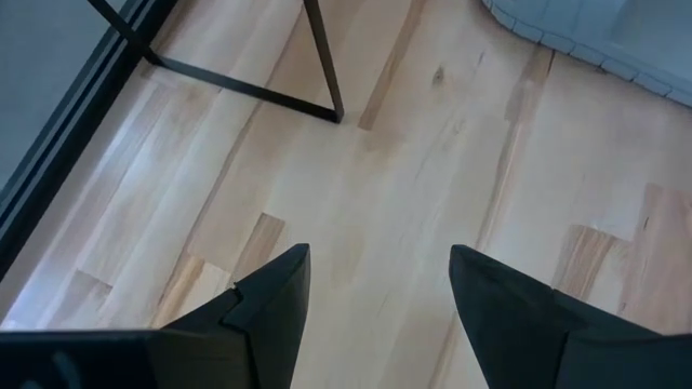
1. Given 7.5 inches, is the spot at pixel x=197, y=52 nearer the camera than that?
no
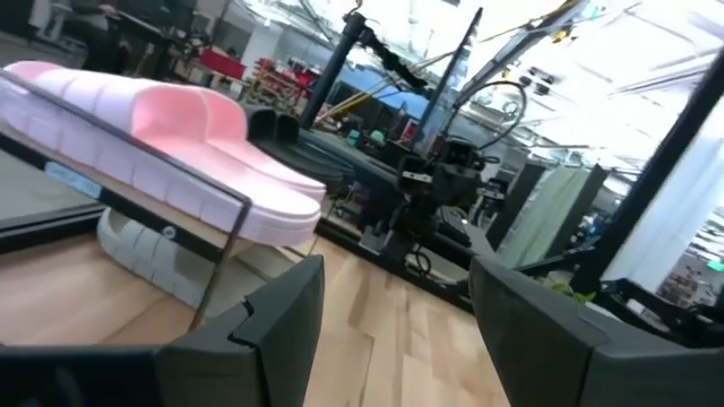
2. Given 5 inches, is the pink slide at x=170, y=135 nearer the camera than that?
no
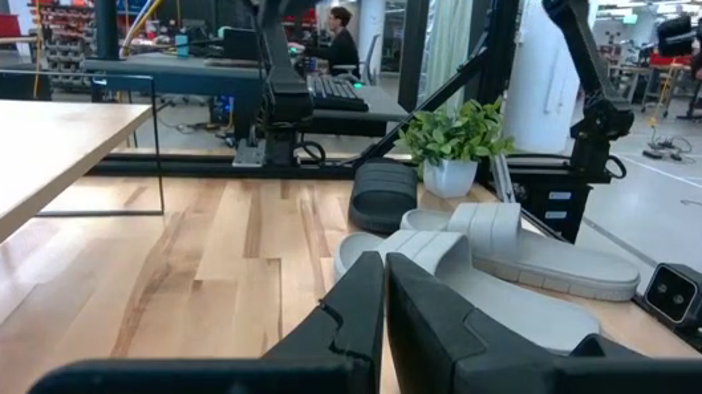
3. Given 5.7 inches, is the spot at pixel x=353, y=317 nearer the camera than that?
yes
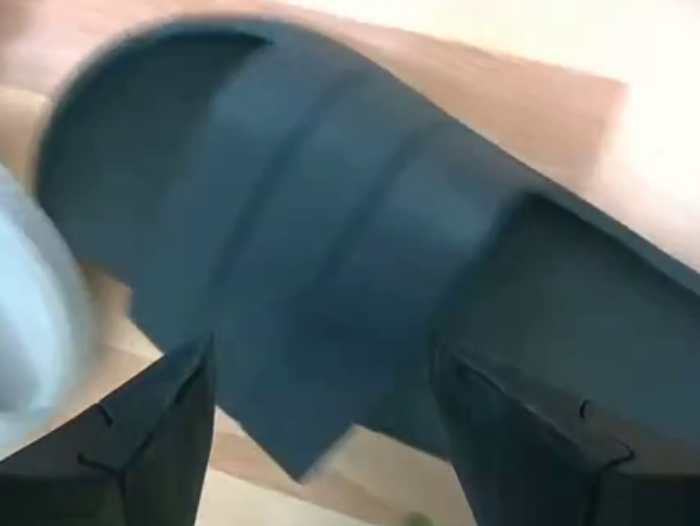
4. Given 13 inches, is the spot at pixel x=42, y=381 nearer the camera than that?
yes
